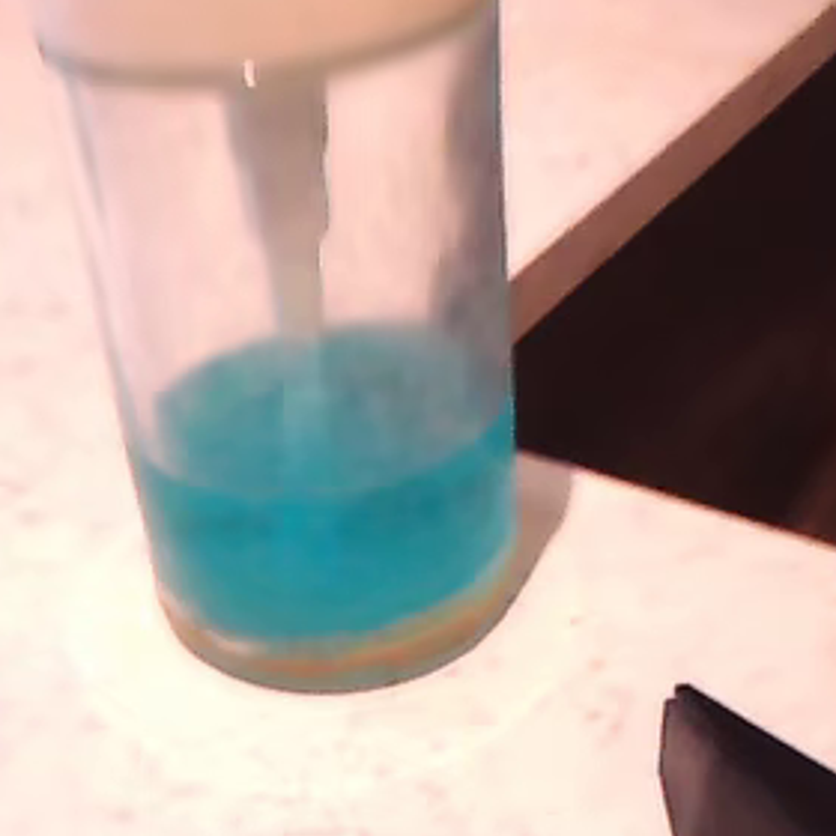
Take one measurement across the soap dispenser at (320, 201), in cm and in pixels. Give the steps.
Physical size ≈ 5.7 cm
Endpoints: (80, 215), (500, 191)
Size in the image = √((500 - 80)² + (215 - 191)²) = 421 px
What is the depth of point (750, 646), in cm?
20.7
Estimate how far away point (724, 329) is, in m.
0.459
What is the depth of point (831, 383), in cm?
56.5
